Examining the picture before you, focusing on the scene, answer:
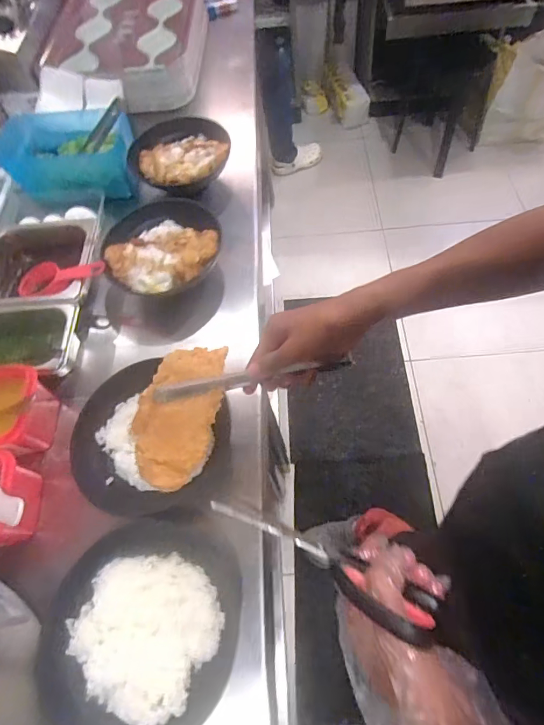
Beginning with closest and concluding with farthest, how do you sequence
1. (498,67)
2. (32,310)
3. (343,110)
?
(32,310), (498,67), (343,110)

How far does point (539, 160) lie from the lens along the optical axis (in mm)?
1781

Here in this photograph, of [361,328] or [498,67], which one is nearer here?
[361,328]

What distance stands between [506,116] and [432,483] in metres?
1.561

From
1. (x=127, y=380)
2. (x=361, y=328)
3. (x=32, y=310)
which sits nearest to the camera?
(x=361, y=328)

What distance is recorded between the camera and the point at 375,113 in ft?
6.189

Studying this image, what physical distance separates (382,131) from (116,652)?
210.5 cm

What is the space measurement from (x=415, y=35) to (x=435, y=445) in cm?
148.3

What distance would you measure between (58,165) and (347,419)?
102.3 centimetres

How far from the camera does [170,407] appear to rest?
460mm

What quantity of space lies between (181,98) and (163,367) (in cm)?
69.7

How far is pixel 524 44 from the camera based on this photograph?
4.867 ft

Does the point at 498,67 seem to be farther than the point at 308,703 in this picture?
Yes

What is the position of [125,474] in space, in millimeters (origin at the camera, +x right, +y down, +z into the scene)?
(-169, 128, 521)

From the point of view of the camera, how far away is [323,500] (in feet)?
4.073

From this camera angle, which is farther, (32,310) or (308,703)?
(308,703)

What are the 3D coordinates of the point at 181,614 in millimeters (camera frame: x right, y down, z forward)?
(-89, 250, 461)

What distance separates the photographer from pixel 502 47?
1496 mm

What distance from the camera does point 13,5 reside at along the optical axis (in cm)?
82.5

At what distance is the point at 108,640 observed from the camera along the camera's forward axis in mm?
460

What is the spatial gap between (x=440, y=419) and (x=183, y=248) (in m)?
1.078

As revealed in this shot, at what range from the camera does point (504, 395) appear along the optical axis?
1397 mm

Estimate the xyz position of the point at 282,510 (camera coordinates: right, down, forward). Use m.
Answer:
(0.035, 0.396, 1.199)
